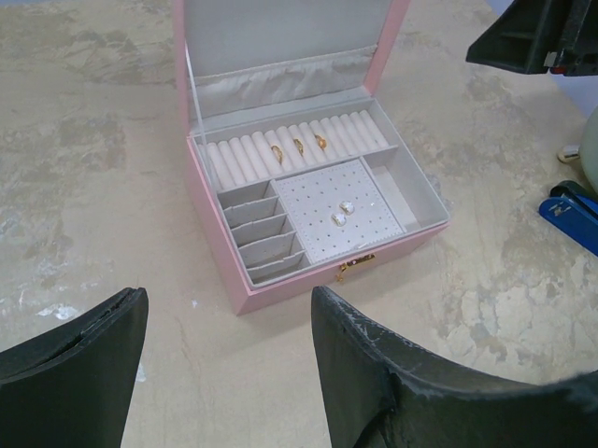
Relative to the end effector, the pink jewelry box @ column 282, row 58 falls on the right.
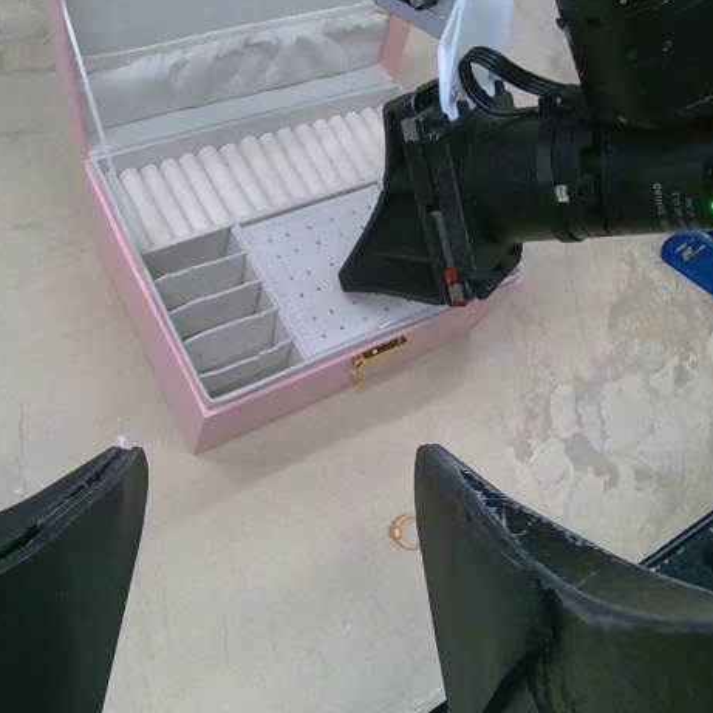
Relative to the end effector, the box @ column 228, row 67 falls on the left.
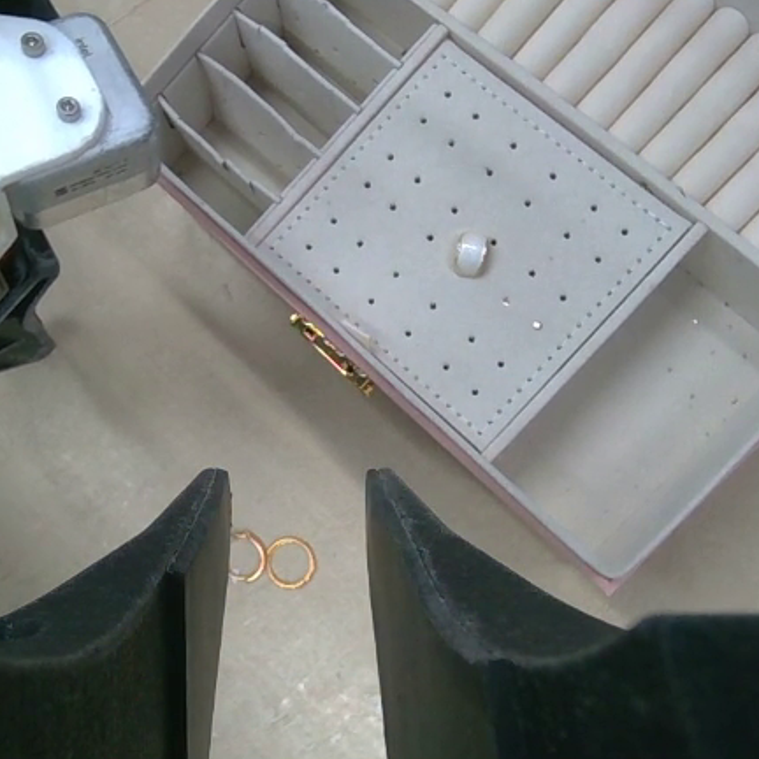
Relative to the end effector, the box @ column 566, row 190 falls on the right.
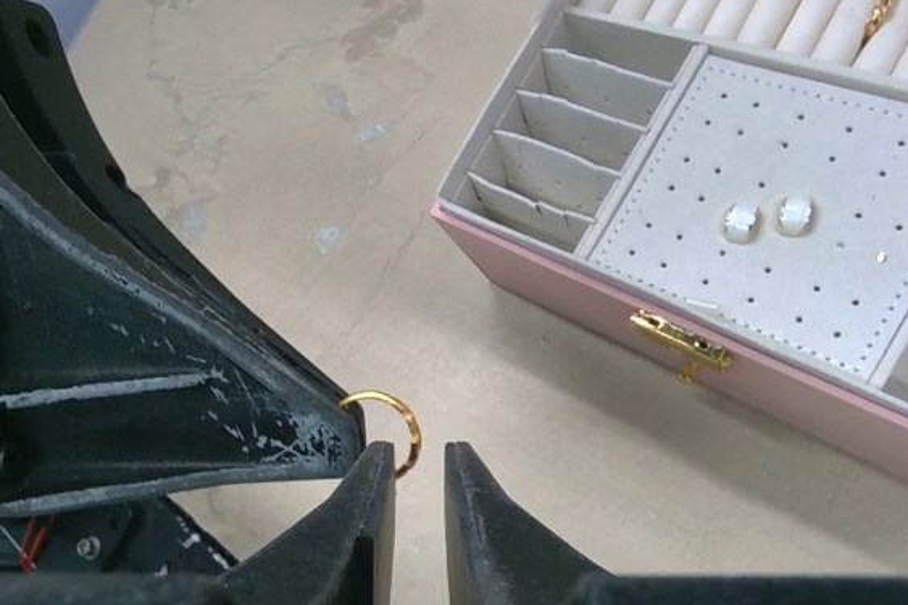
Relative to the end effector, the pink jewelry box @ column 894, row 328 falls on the right.
